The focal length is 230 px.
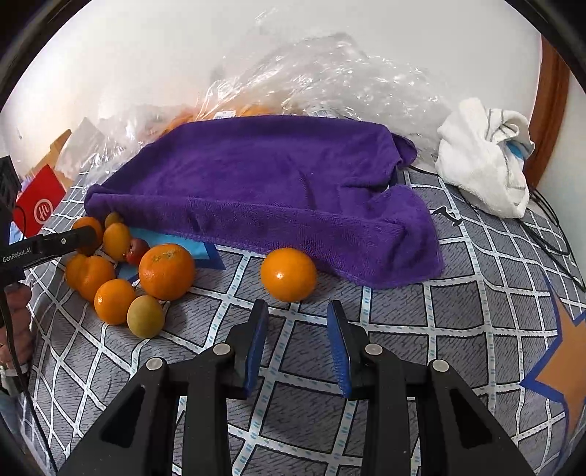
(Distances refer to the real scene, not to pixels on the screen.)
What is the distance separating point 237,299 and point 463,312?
14.8cm

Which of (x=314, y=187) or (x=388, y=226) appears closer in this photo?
(x=388, y=226)

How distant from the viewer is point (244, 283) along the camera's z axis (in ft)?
0.476

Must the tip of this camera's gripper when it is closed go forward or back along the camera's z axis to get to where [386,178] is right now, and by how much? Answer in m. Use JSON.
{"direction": "forward", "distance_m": 0.051}

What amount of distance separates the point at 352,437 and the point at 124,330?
6.14 inches

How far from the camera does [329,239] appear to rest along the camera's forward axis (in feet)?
0.442

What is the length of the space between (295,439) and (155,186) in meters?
0.288

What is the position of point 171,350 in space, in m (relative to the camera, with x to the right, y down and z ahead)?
(-0.075, 0.061, 0.112)

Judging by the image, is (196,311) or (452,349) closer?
(452,349)

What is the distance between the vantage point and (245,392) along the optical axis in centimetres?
6.3

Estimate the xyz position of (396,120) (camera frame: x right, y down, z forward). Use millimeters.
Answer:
(163, -211, 301)

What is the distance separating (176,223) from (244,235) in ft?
0.207

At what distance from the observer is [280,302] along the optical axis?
0.135 metres

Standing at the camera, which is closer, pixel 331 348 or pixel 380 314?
pixel 331 348

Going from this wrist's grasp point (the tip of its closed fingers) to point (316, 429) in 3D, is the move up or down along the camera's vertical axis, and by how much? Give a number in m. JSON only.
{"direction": "down", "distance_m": 0.051}

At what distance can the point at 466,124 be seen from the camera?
0.581 feet

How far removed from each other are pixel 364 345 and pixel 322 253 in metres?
0.071

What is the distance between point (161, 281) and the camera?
12.2cm

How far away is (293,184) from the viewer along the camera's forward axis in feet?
0.674

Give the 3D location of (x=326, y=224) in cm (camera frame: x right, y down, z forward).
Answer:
(1.7, -1.4, 13.1)

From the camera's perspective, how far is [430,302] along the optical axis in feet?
0.406

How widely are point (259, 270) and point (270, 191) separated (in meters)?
0.085

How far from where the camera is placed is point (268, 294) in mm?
138

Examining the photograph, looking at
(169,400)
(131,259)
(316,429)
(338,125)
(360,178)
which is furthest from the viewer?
(338,125)

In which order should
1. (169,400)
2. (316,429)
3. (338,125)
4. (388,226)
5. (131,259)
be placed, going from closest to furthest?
1. (169,400)
2. (316,429)
3. (388,226)
4. (131,259)
5. (338,125)

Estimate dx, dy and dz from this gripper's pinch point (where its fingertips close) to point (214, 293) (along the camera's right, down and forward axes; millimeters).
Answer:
(-56, -7, 12)

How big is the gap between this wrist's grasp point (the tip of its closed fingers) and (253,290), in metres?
0.033
